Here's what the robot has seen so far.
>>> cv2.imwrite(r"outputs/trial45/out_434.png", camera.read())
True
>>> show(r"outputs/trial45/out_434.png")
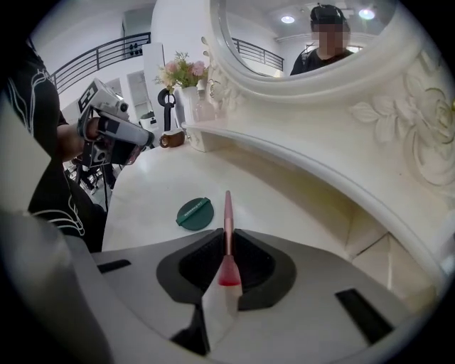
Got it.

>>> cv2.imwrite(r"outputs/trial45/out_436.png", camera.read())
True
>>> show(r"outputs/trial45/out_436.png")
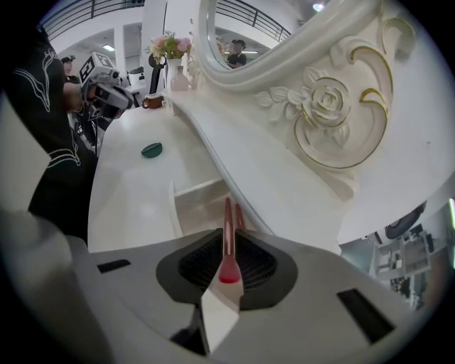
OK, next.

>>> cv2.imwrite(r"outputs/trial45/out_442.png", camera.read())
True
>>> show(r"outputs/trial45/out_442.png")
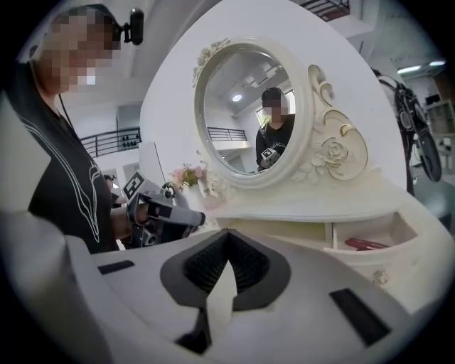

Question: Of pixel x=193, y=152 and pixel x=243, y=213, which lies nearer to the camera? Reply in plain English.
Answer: That would be pixel x=243, y=213.

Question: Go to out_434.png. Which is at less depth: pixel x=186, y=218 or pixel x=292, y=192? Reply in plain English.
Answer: It's pixel x=186, y=218.

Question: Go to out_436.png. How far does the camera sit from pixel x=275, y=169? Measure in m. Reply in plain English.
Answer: Maybe 0.148 m.

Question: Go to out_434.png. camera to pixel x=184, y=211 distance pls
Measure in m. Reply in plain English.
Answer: That's 0.144 m.

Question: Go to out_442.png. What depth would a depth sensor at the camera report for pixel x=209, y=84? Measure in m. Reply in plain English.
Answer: 0.437 m, roughly.

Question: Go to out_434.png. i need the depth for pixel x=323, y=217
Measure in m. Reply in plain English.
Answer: It's 0.127 m away.

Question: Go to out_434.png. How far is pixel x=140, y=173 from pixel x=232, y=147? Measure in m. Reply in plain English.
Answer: Just about 0.306 m.

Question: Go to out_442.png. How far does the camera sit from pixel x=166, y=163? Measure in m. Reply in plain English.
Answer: About 1.172 m.

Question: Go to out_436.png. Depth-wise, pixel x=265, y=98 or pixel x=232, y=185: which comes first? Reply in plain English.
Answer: Pixel x=232, y=185 is nearer the lens.

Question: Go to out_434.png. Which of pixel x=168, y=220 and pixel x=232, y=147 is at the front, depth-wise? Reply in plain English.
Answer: Pixel x=168, y=220.

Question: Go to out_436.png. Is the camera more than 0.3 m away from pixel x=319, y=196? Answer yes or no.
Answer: no

